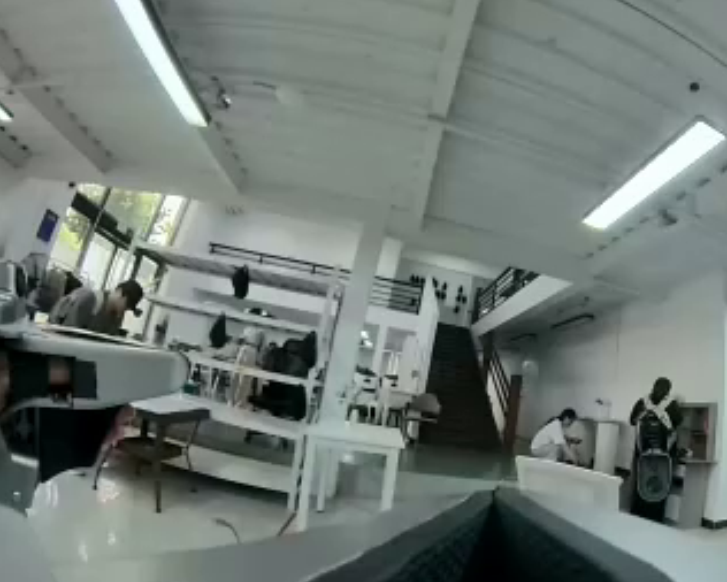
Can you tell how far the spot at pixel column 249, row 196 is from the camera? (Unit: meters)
About 3.709 meters
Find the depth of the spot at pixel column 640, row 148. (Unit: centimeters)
About 172.9 centimeters
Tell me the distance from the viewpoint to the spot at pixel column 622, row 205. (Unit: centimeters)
About 175.1 centimeters
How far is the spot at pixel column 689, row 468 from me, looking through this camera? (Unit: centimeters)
About 200.1 centimeters
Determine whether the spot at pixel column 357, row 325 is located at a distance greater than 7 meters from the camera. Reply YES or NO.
NO
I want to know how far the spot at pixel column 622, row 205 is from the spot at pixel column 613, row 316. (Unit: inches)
About 125.6 inches
